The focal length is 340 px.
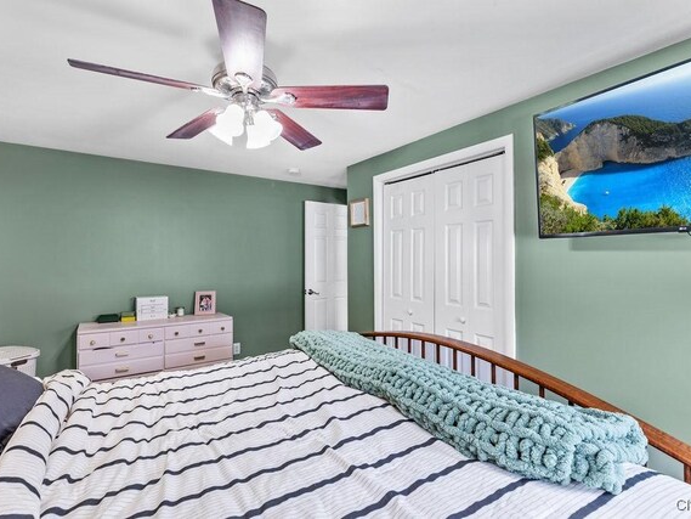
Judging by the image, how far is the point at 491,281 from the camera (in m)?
2.31

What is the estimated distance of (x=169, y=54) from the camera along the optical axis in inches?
61.5

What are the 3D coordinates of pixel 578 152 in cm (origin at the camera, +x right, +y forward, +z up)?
(117, 174, 54)

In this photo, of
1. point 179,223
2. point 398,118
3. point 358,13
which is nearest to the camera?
point 358,13

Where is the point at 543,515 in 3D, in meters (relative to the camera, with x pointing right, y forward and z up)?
(0.42, 0.74, -0.55)

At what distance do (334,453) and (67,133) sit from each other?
118 inches

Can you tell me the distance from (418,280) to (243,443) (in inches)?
80.4

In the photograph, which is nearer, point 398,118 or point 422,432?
point 422,432

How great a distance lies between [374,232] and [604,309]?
1836 mm

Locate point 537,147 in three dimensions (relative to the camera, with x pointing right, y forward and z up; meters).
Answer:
(1.06, 1.91, 0.62)

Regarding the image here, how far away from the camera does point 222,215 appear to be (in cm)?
372

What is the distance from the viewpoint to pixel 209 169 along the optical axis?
361 cm

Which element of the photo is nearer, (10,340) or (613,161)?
(613,161)

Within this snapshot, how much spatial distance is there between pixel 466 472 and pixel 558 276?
1479 millimetres

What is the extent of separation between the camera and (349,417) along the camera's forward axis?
1.20 meters

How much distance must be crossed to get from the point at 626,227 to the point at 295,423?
1.71 m

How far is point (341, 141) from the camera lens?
278cm

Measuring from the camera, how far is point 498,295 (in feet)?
7.40

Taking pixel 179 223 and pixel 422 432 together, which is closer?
pixel 422 432

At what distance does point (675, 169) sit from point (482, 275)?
1.11 m

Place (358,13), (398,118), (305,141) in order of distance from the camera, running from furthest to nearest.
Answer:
(398,118)
(305,141)
(358,13)

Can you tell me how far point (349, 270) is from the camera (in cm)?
356

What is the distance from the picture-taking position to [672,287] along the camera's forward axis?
160 cm
